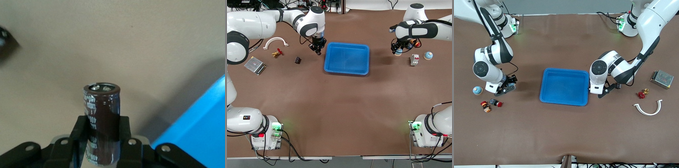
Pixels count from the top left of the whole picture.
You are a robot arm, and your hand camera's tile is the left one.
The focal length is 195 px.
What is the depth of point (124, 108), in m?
0.235
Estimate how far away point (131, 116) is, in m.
0.235
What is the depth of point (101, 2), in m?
0.223
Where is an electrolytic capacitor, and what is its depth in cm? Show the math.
Pixel: (101, 127)
Edge pixels: (101, 83), (101, 165)
Span in pixels = 165 - 83 = 82 px
Physical span ≈ 6.6 cm
Distance = focal length · physical span / span in pixels = 195 · 6.6 / 82 = 15.7 cm
